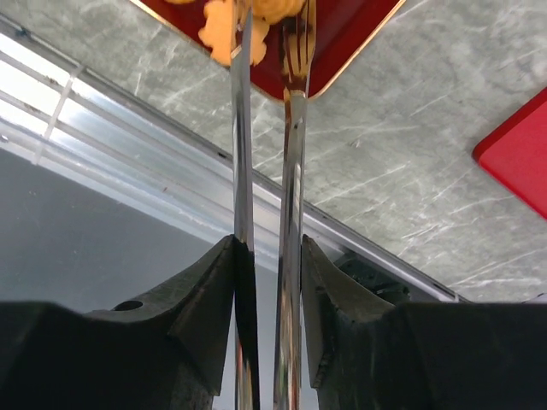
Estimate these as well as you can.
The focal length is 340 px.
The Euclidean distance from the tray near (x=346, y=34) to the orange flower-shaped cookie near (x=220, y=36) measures 84 mm.
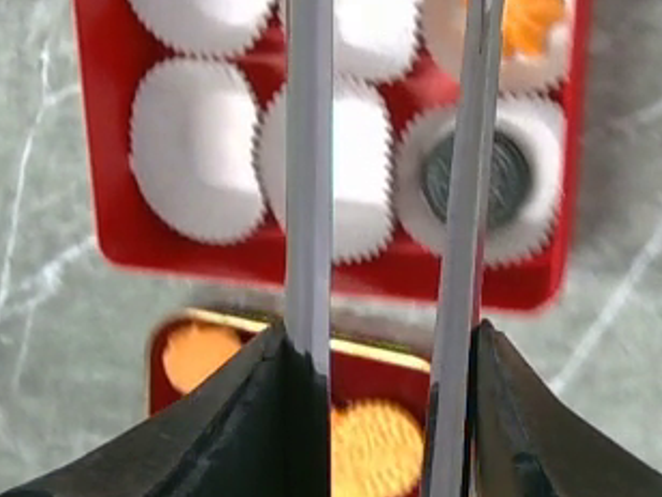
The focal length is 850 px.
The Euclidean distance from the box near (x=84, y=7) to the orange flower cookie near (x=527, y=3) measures 177 mm.
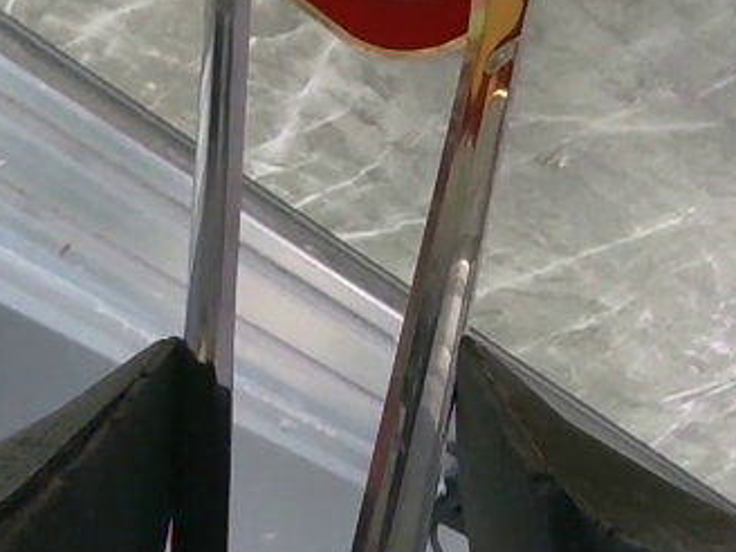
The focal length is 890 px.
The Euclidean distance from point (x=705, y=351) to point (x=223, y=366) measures 288 mm.
